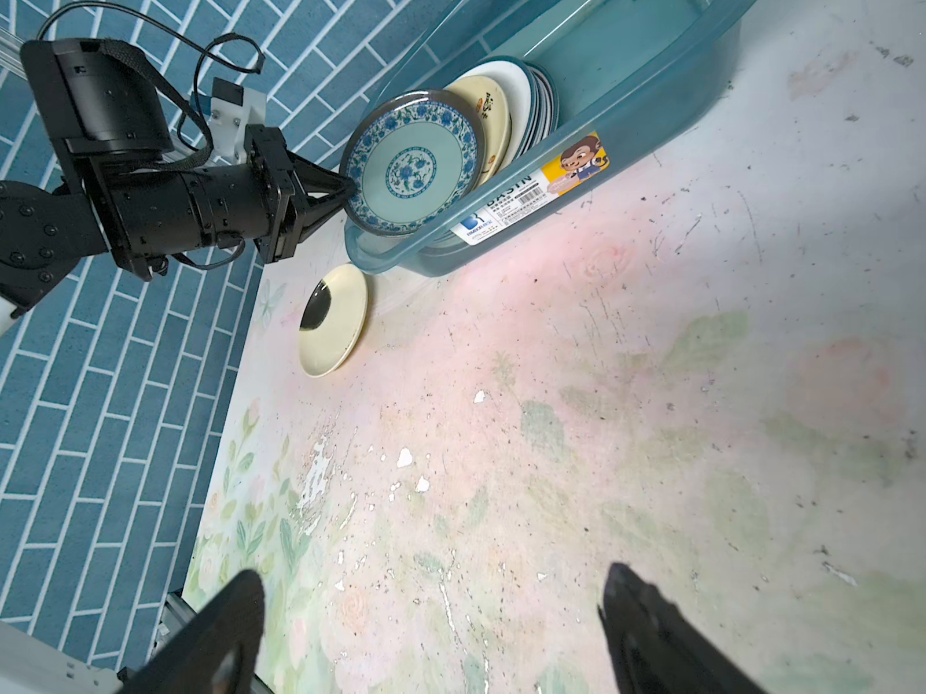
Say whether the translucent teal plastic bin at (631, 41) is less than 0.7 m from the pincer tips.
Yep
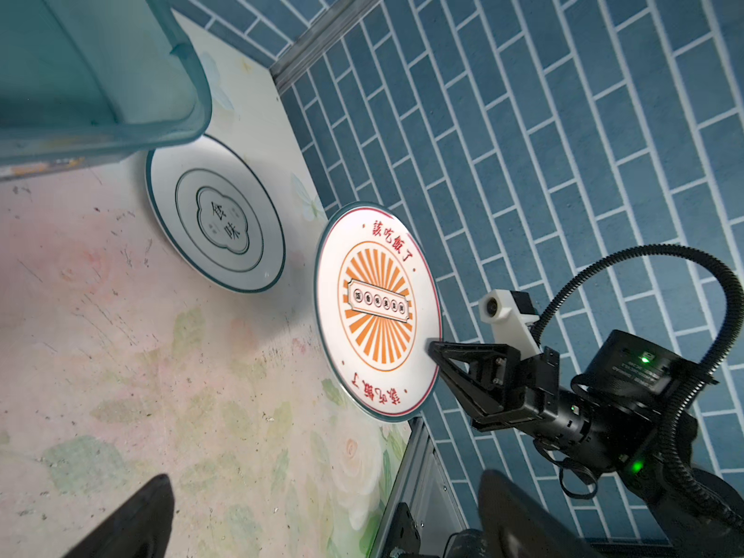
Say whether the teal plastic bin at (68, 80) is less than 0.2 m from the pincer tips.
Nope
